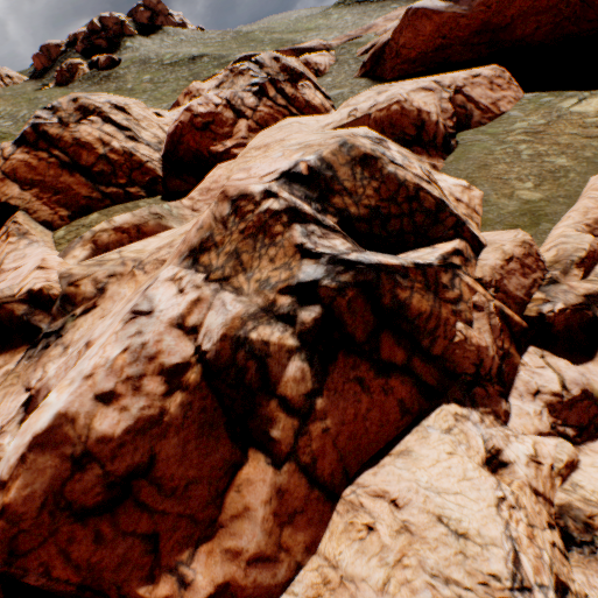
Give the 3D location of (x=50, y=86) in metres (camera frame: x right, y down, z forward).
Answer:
(-43.04, -36.74, 58.83)

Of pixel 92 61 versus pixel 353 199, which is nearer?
pixel 353 199

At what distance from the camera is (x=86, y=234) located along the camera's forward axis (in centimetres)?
1826

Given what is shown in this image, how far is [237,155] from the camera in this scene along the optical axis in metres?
26.0

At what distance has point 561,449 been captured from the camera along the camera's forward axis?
958 centimetres

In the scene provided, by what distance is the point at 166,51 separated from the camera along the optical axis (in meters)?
60.7

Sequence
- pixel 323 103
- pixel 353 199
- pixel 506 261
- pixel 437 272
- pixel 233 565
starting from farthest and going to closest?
pixel 323 103 → pixel 506 261 → pixel 353 199 → pixel 437 272 → pixel 233 565

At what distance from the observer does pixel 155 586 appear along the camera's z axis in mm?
7277

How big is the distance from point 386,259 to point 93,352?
7350 mm

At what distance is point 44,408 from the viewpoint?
7329 millimetres

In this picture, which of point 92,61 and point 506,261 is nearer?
point 506,261

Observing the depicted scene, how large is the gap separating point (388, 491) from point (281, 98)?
28.8m

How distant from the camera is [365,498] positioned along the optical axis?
7693mm

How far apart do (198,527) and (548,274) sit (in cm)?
1192

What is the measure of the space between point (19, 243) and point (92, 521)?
68.7ft

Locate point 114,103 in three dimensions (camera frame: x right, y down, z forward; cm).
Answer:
(-1552, -1648, 2908)

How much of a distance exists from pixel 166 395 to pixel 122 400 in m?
0.86

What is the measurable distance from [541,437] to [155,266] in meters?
13.0

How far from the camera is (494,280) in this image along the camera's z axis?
11.3m

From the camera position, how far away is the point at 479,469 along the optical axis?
7.77 metres

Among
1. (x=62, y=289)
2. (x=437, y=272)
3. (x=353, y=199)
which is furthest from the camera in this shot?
(x=62, y=289)

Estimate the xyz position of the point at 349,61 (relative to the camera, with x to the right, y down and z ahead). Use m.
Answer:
(5.78, -28.08, 42.57)
